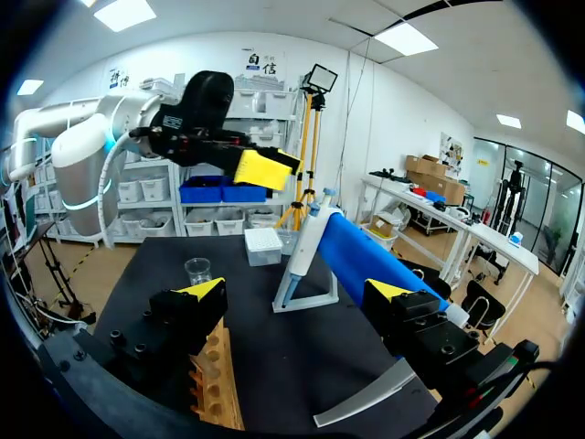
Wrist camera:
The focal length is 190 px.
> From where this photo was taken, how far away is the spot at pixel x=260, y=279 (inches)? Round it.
20
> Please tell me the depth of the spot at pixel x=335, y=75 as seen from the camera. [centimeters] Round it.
138
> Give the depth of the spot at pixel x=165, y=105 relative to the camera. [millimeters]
162
